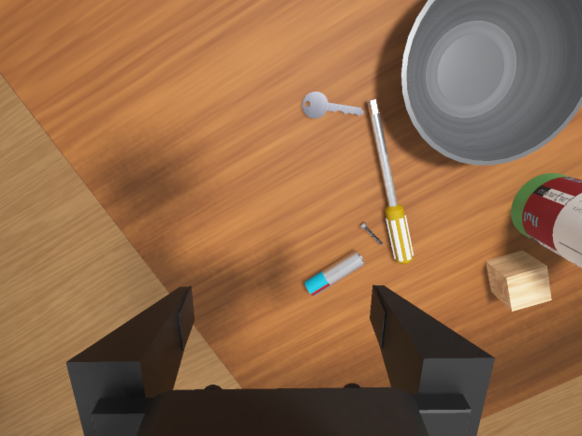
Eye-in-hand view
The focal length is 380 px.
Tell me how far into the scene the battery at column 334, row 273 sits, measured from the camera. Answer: 30.4 cm
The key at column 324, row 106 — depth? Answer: 27.4 cm
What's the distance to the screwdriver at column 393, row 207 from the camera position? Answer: 29.0 cm
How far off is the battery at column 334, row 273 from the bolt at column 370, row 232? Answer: 4.4 cm
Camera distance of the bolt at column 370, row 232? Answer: 30.4 cm
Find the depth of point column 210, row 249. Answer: 30.9 cm
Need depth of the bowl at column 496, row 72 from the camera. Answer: 26.9 cm
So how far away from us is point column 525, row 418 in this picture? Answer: 122.3 cm
